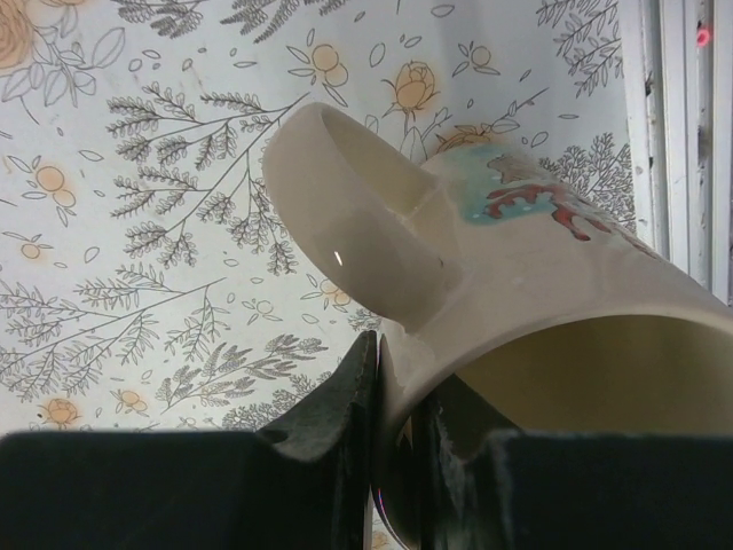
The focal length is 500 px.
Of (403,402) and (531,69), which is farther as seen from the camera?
(531,69)

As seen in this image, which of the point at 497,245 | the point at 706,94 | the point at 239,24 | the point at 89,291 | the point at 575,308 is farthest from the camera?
the point at 89,291

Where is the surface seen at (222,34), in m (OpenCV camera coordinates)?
(-0.057, -0.096, 0.203)

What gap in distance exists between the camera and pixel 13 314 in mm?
271

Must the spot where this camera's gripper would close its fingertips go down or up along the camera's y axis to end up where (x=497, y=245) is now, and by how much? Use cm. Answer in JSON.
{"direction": "up", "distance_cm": 2.7}

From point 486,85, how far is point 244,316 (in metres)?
0.17

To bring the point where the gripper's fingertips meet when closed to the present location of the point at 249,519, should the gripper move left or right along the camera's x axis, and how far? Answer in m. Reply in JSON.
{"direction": "left", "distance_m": 0.016}

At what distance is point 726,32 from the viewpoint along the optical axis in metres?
0.22

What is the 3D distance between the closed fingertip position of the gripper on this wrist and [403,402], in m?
0.05

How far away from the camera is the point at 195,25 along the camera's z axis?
0.20 metres

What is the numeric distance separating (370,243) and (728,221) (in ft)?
0.92

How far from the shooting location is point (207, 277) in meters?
0.26

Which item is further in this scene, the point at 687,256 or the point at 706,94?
the point at 687,256

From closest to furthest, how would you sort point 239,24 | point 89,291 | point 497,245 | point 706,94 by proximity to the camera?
point 497,245 → point 239,24 → point 706,94 → point 89,291

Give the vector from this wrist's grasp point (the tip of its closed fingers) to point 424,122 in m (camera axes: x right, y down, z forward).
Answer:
(0.016, -0.086, 0.066)

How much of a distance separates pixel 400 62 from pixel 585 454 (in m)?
0.20

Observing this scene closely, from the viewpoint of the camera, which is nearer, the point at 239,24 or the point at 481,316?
the point at 481,316

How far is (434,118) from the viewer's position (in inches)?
8.42

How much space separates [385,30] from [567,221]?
125 mm

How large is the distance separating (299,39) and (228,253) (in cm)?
10.5

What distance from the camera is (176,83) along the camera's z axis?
21.3cm

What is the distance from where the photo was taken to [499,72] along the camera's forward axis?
20.4 centimetres

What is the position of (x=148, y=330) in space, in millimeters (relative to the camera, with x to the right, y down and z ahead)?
(-117, 30, 273)

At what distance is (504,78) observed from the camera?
0.20m

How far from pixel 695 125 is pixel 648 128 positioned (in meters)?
0.04

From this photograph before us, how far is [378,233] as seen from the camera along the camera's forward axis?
0.316 feet

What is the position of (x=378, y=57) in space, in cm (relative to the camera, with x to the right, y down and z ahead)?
(0.5, -8.9, 20.4)
